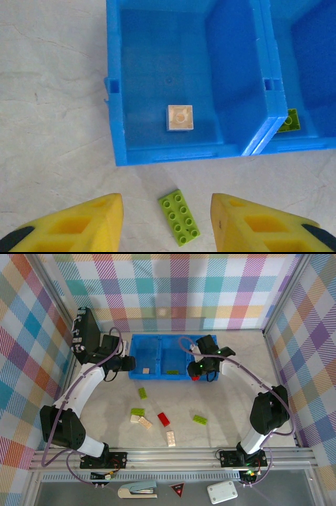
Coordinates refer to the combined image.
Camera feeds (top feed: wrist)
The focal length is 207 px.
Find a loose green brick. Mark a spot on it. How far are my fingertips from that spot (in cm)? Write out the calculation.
Where the fingertips would meet: at (166, 204), depth ~ 9.3 cm
Loose green brick: at (180, 218), depth ~ 25.9 cm
Forward = object depth - fingertip depth = 25.9 - 9.3 = 16.6 cm
Right of the fingertips ~ 1.9 cm
Down from the fingertips ~ 8.0 cm
Total distance = sqrt(forward**2 + right**2 + down**2) = sqrt(16.6**2 + 1.9**2 + 8.0**2) = 18.5 cm
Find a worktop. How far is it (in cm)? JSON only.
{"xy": [53, 131], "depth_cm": 25.9}
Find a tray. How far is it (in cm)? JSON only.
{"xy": [113, 79], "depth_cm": 16.9}
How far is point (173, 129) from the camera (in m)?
0.267
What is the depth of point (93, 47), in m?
0.285
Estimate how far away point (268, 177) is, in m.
0.301
